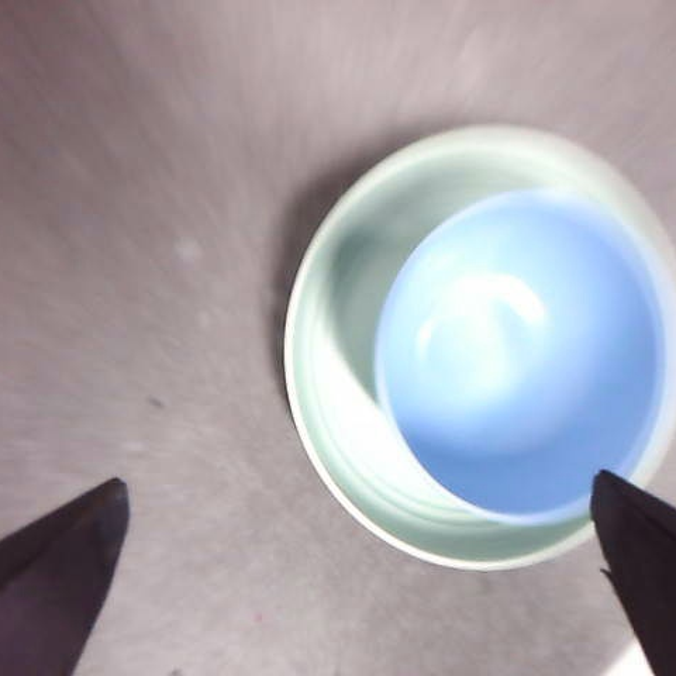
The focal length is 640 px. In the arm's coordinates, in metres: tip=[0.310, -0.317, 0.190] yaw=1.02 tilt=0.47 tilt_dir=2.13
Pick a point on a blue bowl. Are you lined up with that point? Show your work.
Blue bowl: at (518, 348)
Where the gripper would land: (282, 428)
Gap right in the picture ≈ 0.115 m
Gap up in the picture ≈ 0.036 m
Picture right, in the arm's axes = (cos(yaw), sin(yaw)) = (cos(1.02), sin(1.02)) = (0.523, 0.852)
Picture up, in the arm's axes = (-sin(yaw), cos(yaw)) = (-0.852, 0.523)
Move = gap right · picture right + gap up · picture up = 0.115 · (0.523, 0.852) + 0.036 · (-0.852, 0.523) = (0.029, 0.117) m
Target = tip + move = (0.310, -0.317) + (0.029, 0.117) = (0.339, -0.200) m
Distance to move = √(0.029² + 0.117²) = 0.121 m
Lined up (within 0.02 m)? 0.121 ≥ 0.02, so no
